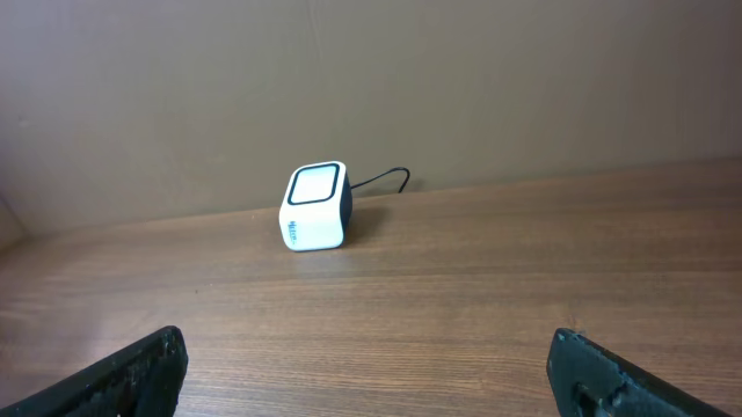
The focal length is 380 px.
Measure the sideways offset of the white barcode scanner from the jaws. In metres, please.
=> 0.071 to the left
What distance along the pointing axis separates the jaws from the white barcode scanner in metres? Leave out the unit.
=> 0.407
